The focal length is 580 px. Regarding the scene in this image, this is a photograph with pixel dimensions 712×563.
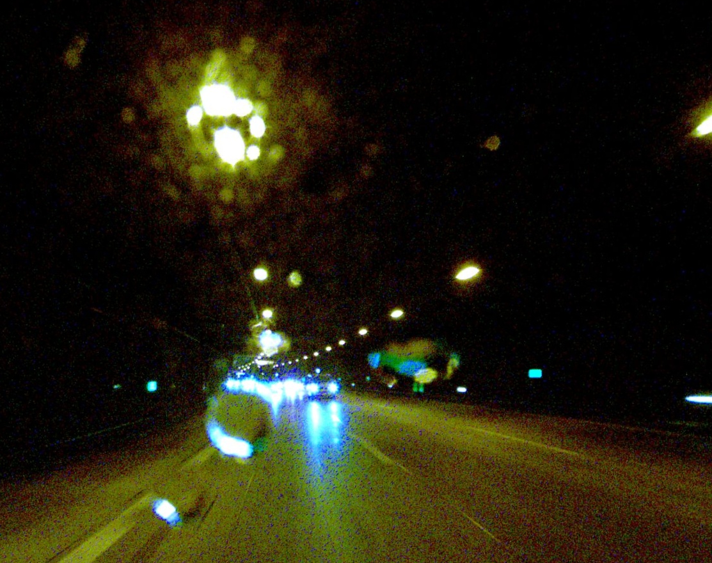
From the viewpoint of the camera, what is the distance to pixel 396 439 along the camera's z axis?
48.6 feet

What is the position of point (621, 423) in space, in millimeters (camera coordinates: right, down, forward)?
(7471, 4047, 16930)

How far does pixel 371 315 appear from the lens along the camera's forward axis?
32.2 meters

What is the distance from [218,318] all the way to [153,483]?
24.6 m

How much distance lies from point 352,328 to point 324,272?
21837mm

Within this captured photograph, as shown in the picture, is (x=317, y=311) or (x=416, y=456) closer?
(x=416, y=456)

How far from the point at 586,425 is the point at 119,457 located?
12975 mm

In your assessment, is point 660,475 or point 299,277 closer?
point 660,475

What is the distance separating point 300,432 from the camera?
17.6 m

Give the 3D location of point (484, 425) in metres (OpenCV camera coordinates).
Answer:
(3.96, 4.44, 18.13)

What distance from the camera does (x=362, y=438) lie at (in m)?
15.2

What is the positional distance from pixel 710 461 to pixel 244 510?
8.18 m

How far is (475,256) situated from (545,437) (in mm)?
5231

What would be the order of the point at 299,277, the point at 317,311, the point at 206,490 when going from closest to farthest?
the point at 206,490 < the point at 299,277 < the point at 317,311

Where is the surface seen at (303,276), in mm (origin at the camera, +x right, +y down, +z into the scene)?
(-1796, -178, 19677)

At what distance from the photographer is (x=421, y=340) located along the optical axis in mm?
43854

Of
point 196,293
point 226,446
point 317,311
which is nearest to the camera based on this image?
point 226,446

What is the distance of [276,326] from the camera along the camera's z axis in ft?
127

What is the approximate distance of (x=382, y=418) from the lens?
73.9 ft

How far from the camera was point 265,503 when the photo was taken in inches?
294

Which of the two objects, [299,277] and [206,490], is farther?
[299,277]

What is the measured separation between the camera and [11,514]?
6.93m

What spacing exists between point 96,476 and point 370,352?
180 feet
